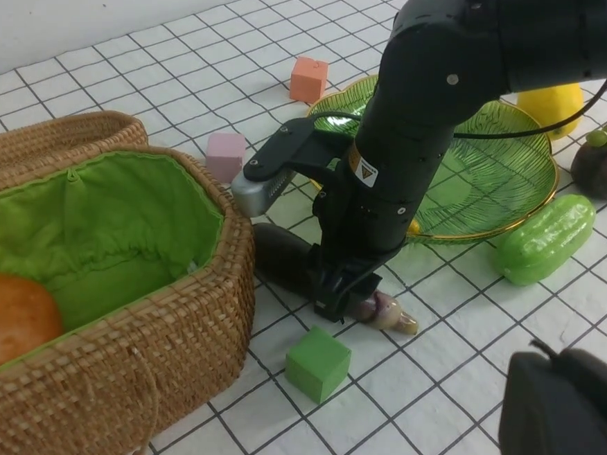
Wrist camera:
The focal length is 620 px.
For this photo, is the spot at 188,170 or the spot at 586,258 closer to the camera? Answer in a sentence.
Between the spot at 188,170 and the spot at 586,258, the one closer to the camera is the spot at 188,170.
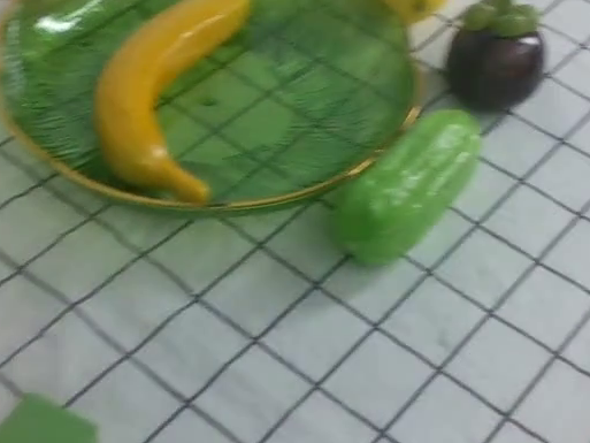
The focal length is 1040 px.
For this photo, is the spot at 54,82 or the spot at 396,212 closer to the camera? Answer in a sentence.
Between the spot at 54,82 and the spot at 396,212, the one closer to the camera is the spot at 396,212.
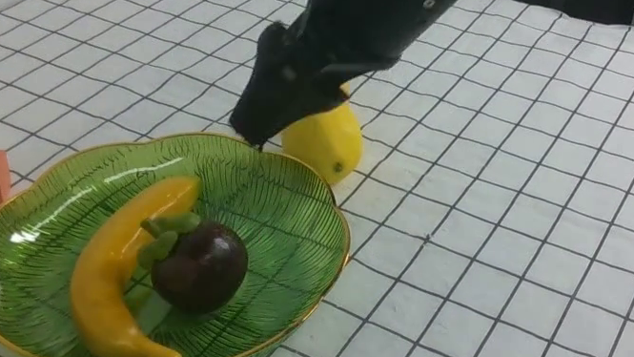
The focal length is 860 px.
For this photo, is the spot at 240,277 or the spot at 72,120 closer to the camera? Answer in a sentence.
Between the spot at 240,277 and the spot at 72,120, the one closer to the camera is the spot at 240,277.
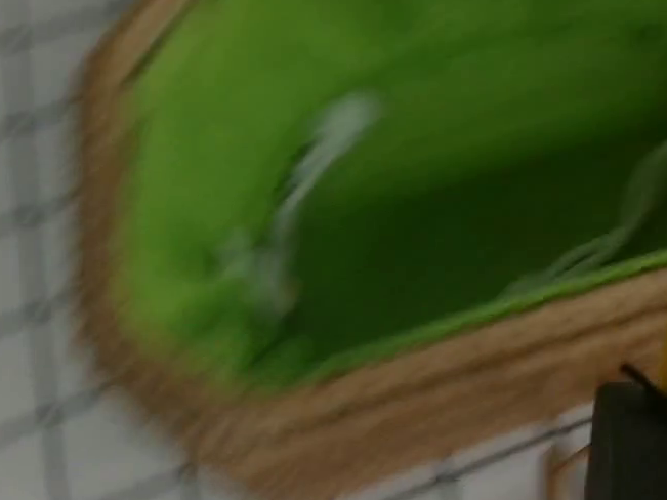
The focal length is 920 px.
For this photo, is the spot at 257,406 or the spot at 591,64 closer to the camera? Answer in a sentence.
Between the spot at 257,406 and the spot at 591,64, the one closer to the camera is the spot at 257,406.
